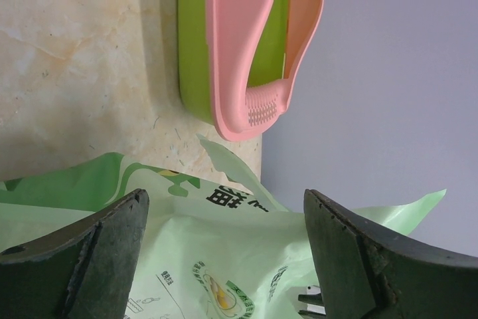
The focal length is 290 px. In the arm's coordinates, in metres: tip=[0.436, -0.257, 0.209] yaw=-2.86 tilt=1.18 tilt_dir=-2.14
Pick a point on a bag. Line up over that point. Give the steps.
Bag: at (238, 252)
Spot straight below the gripper: (22, 159)
Error right in the picture ~ 0.001 m
Error up in the picture ~ -0.030 m
Picture right, in the arm's axes = (cos(yaw), sin(yaw)) = (cos(-2.86), sin(-2.86)) = (-0.961, -0.278)
Picture up, in the arm's axes = (-sin(yaw), cos(yaw)) = (0.278, -0.961)
Move = error right * picture right + error up * picture up = 0.001 * (-0.961, -0.278) + (-0.030) * (0.278, -0.961) = (-0.009, 0.029) m
New position = tip + move = (0.436, -0.257) + (-0.009, 0.029) = (0.427, -0.228) m
Length of the move = sqrt((-0.009)**2 + 0.029**2) = 0.030 m
Lined up to begin with (within 0.02 m)? 0.030 >= 0.02, so no
